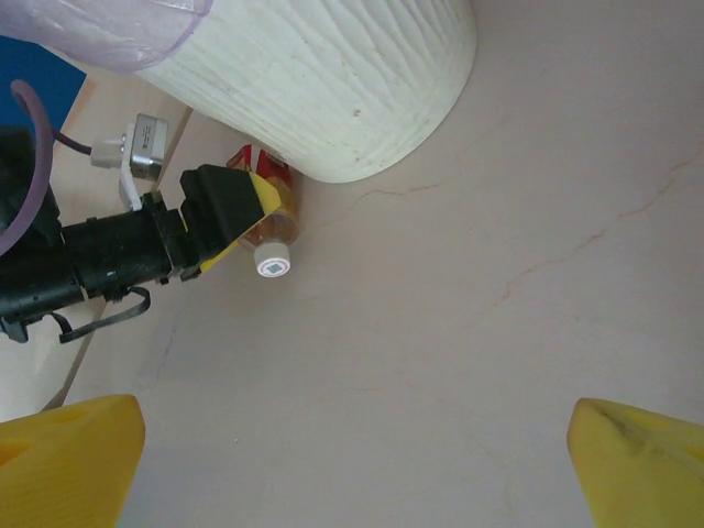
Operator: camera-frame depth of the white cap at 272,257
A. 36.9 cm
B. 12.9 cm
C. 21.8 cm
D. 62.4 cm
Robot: A
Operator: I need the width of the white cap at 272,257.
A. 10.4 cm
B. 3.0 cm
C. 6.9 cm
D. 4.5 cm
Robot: B
